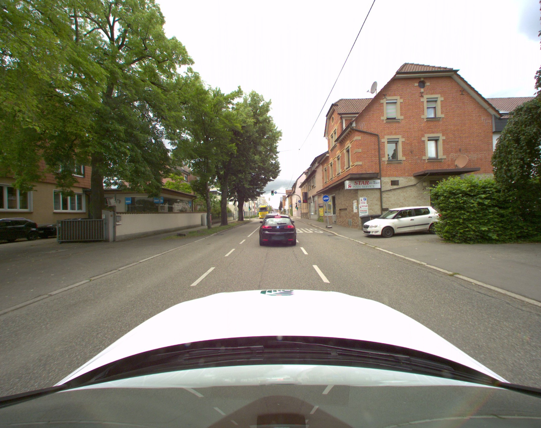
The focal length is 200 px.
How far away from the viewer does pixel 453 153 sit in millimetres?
14896

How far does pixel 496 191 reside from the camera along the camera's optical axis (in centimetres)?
789

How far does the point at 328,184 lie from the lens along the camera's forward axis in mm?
23015

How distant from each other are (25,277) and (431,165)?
837 inches

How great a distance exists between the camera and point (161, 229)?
1741cm

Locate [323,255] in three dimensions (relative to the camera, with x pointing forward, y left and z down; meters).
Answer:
(7.24, -1.76, 1.52)

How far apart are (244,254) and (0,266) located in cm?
790

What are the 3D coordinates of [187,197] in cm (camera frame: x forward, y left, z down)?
(2763, 1180, -210)

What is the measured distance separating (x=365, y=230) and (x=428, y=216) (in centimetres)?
312

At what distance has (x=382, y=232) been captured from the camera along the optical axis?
10.7m

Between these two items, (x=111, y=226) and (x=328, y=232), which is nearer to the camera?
(x=111, y=226)

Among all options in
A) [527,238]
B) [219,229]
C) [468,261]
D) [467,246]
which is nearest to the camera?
[468,261]

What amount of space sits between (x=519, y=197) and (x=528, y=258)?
3.90 m

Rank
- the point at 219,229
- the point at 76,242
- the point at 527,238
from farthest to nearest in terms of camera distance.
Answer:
the point at 219,229
the point at 76,242
the point at 527,238

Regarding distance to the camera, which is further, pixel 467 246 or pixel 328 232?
pixel 328 232

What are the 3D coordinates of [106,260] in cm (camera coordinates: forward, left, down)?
(755, 625, 177)

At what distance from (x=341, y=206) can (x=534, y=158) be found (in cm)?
1168

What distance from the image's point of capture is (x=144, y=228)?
49.5 feet

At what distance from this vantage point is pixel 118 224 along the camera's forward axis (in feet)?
41.1

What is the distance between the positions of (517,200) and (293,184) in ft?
183

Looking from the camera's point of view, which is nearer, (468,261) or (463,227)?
(468,261)

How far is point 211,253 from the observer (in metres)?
8.28

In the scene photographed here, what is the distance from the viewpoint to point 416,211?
1183 cm
